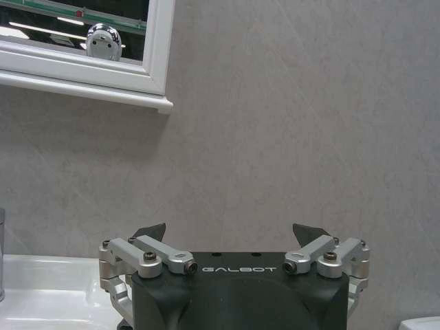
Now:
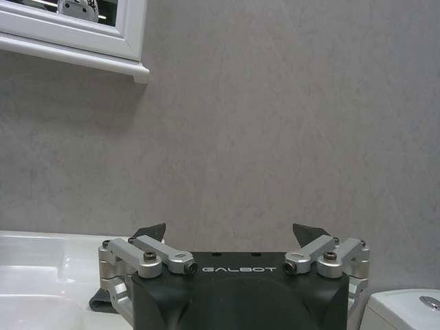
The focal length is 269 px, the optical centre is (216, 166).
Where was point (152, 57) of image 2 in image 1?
[175, 90]
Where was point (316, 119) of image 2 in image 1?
[334, 142]
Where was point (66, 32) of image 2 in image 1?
[98, 73]
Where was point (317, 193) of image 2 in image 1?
[338, 215]
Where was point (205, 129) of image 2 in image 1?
[225, 155]
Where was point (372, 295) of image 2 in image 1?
[403, 322]
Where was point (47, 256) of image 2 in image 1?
[76, 280]
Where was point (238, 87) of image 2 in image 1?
[256, 114]
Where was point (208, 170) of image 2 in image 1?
[229, 194]
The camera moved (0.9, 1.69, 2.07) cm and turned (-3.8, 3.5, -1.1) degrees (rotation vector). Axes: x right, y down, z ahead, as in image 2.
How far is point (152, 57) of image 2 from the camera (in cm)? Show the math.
Same point in image 1: (175, 90)
Lens distortion: small
Without the rotation = (175, 90) rotated by (3.8, -3.5, 1.1) degrees = (159, 68)
Parallax in y = 68 − 57 = 11 px
Pixels from centre = 68 − 166 = -98 px
Depth = (focal length × move down − pixels from centre × move ahead) / parallax = (269 × 1.69 − (-98) × 2.07) / 11 = (454.61 − (-202.86)) / 11 = 657.47 / 11 = 59.8 cm
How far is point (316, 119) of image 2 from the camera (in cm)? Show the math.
Same point in image 1: (334, 142)
Lens distortion: small
Without the rotation = (334, 142) rotated by (3.8, -3.5, 1.1) degrees = (316, 127)
Parallax in y = 127 − 119 = 8 px, too small to triangulate
Depth by eye ≈ 71.4 cm
